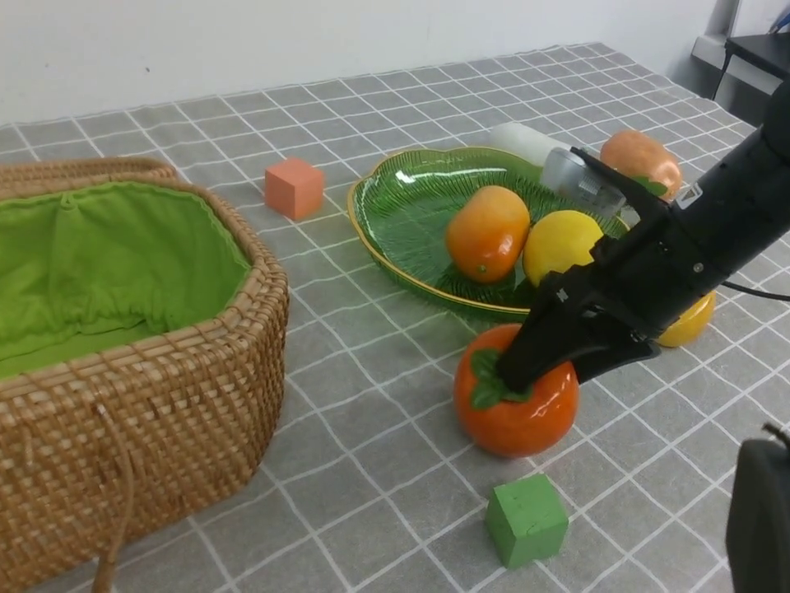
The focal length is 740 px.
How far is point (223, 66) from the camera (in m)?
0.826
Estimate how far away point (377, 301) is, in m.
0.613
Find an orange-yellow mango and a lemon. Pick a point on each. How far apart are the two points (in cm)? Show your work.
Orange-yellow mango: pixel (488, 232), depth ≈ 61.9 cm
Lemon: pixel (562, 245), depth ≈ 61.1 cm
Gap across the image ≈ 6.2 cm
Depth gap = 61.9 − 61.1 = 0.8 cm
Straight-line distance = √(gap across the image² + depth gap²) = √(6.2² + 0.8²) = 6.3 cm
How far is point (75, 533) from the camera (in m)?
0.369
